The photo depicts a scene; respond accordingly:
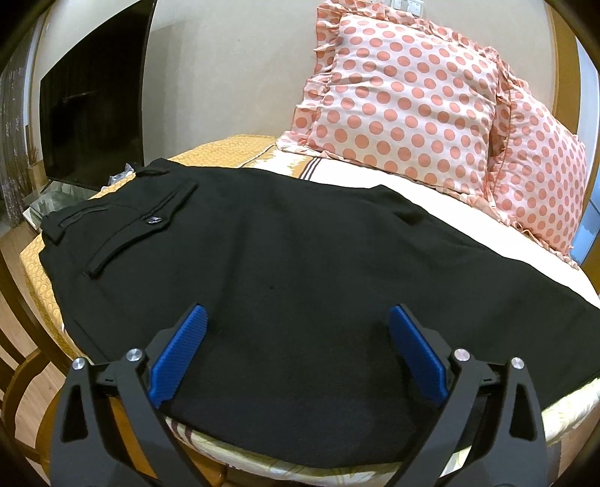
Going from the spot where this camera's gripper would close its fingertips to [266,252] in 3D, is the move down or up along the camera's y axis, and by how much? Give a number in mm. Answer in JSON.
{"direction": "up", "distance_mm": 30}

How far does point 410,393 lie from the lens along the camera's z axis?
84mm

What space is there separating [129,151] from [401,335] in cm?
76.3

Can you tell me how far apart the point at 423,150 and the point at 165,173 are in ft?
1.488

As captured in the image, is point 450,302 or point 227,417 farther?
point 450,302

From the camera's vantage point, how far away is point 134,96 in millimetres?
420

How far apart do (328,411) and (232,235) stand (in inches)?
5.07

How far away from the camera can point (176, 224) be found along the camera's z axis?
0.522ft

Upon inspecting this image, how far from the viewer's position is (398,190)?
1.169 ft

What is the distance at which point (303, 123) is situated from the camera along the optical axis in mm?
488

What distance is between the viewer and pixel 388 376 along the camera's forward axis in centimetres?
9.4

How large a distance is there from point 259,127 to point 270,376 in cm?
64.7

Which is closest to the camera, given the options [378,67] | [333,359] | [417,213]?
[333,359]

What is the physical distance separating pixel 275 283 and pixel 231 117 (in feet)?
2.081

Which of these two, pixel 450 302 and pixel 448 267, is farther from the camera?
pixel 448 267

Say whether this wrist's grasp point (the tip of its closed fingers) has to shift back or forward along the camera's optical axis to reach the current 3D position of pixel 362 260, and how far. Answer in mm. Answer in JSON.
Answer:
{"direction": "forward", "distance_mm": 30}

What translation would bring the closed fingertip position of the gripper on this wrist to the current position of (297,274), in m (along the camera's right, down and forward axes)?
(0.000, -0.016, 0.013)

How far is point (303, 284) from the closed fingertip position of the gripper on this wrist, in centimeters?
1.4

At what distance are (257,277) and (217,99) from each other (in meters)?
0.664

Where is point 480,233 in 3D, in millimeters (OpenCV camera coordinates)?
(296, -20, 290)

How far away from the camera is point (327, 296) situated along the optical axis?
5.23 inches

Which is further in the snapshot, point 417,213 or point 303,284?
point 417,213

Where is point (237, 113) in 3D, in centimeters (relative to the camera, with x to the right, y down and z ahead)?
(-17.8, -38.6, 58.2)

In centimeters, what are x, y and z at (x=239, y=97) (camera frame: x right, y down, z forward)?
(-17.1, -42.6, 55.4)

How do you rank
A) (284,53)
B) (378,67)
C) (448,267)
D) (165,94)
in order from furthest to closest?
(165,94) > (284,53) > (378,67) > (448,267)

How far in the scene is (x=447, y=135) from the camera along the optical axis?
36.8 cm

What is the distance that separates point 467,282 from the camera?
0.144 m
